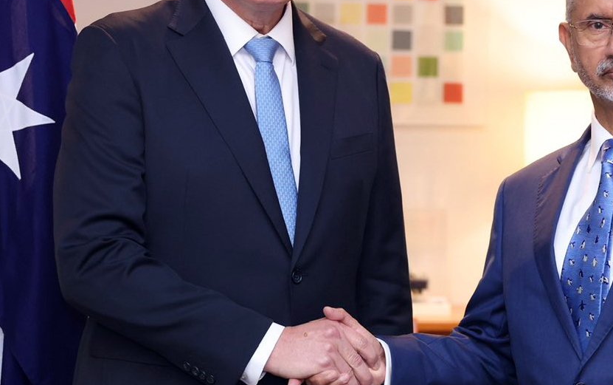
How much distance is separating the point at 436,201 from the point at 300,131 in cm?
340

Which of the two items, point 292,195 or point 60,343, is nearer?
point 292,195

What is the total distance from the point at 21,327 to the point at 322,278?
644 millimetres

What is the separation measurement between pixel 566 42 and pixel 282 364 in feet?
2.08

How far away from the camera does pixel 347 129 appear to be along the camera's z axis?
1930 millimetres

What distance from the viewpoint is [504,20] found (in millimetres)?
5214

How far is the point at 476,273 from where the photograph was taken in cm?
531

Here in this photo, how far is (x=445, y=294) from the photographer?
5259 millimetres

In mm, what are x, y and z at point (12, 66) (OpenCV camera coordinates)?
(-546, -234, 2331)

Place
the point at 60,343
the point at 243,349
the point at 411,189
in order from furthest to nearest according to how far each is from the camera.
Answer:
the point at 411,189, the point at 60,343, the point at 243,349

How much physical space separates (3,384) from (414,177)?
3222 millimetres

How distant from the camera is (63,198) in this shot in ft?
6.03

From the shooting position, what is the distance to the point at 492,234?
1.89m

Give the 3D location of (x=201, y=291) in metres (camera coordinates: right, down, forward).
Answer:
(-0.15, 0.14, 1.75)

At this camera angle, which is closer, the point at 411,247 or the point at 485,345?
the point at 485,345

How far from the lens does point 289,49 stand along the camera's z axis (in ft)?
6.45

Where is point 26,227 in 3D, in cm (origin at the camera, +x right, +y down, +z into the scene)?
(-51, 7, 228)

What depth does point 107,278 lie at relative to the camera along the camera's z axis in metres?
1.75

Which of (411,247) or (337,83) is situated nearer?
(337,83)

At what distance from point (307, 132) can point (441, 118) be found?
3.37 meters

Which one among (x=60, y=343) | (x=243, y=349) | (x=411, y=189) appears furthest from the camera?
(x=411, y=189)

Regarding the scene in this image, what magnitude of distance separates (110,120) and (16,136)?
539mm

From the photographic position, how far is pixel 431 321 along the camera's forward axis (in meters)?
4.39
